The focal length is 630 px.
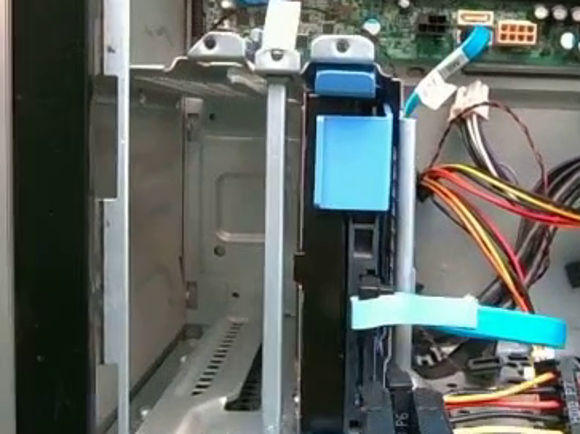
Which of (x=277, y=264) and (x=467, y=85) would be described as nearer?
(x=277, y=264)

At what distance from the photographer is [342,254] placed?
0.180 m

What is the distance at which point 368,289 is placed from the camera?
0.179 meters

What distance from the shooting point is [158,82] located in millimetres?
234

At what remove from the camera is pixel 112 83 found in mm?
167

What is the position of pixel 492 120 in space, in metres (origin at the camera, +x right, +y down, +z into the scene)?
(0.104, -0.050, 0.313)

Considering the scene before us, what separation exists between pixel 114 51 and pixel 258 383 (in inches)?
5.67

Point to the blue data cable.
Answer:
(472, 319)

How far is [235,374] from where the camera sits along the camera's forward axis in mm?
251

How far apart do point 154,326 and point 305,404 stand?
4.17 inches

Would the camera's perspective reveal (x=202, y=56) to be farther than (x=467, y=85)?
No

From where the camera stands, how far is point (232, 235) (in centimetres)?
33.6

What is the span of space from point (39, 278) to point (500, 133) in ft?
0.761

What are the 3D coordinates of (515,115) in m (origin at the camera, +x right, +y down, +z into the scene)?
(0.116, -0.052, 0.311)

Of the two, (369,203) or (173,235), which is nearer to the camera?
(369,203)

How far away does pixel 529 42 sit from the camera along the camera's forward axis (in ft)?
0.938

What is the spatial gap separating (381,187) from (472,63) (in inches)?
6.42

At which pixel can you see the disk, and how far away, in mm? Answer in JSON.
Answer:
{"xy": [353, 259], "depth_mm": 181}

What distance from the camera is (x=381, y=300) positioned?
0.169m
